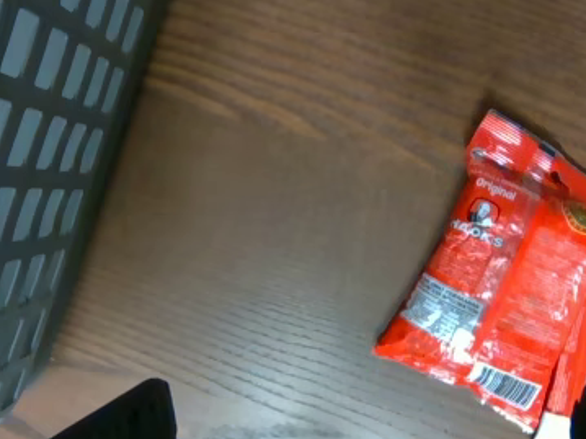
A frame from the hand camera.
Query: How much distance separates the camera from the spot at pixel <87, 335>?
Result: 37.2 cm
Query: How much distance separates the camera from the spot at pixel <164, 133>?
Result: 36.3 cm
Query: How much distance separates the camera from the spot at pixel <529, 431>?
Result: 31.3 cm
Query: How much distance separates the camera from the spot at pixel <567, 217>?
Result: 28.7 cm
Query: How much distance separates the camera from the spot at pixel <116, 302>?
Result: 36.9 cm
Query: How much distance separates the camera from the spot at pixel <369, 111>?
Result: 34.1 cm
